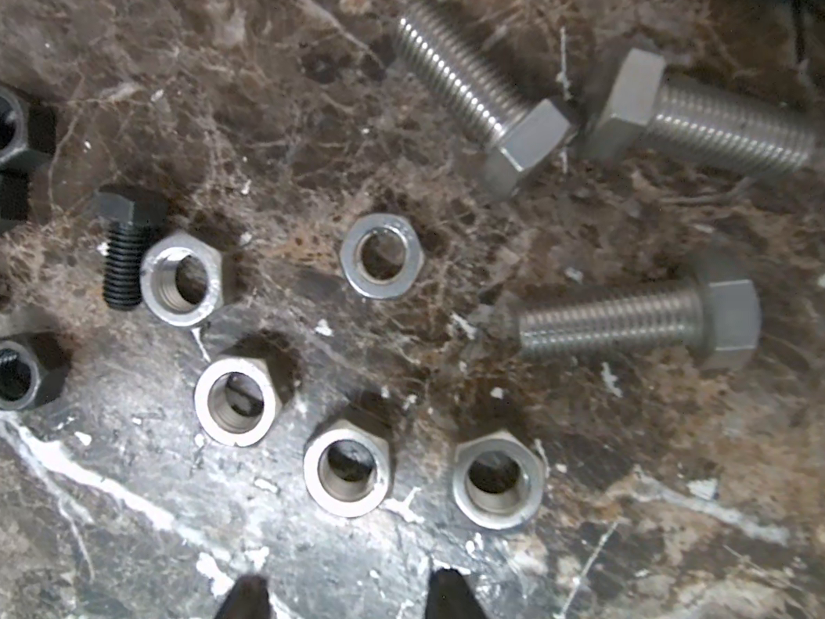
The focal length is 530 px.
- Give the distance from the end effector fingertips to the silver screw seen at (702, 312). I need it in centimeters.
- ~9.7 centimeters.
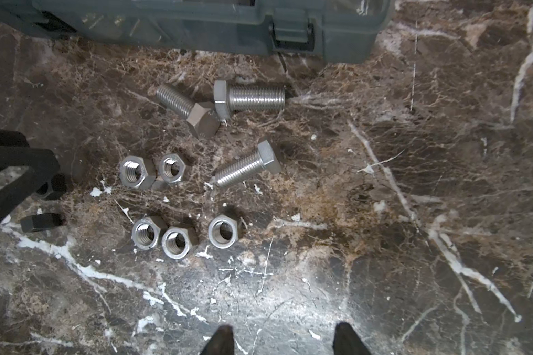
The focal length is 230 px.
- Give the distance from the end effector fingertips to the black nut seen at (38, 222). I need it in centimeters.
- ~23.0 centimeters.
